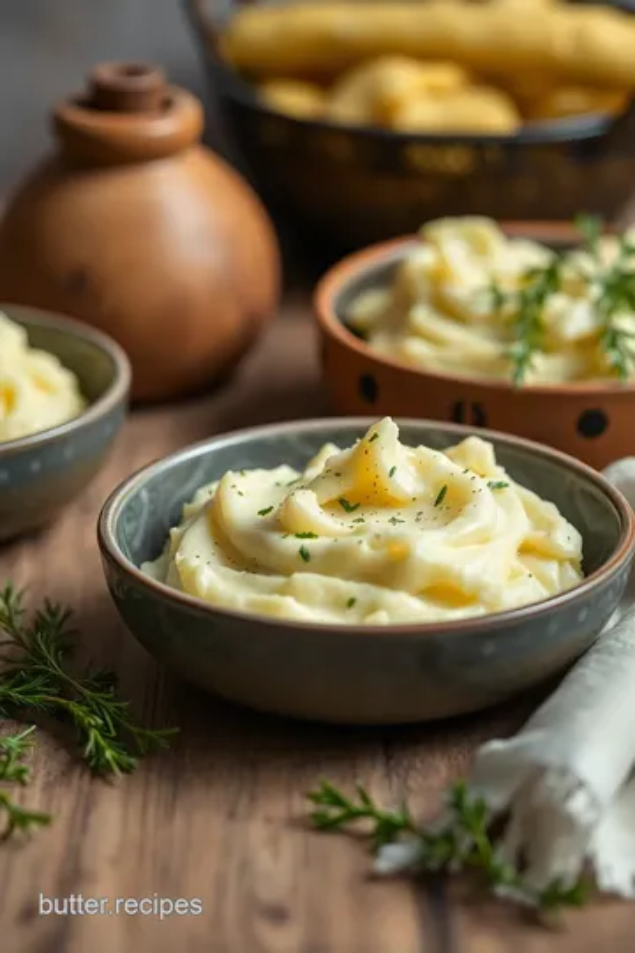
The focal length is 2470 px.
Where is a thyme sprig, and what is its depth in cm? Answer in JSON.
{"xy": [441, 842], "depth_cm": 69.4}
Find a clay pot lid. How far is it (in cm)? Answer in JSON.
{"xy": [127, 117], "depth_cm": 98.3}
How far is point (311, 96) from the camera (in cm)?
113.0
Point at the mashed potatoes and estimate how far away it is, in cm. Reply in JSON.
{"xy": [371, 539], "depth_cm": 74.5}
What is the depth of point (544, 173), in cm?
106.2
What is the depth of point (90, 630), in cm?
81.8
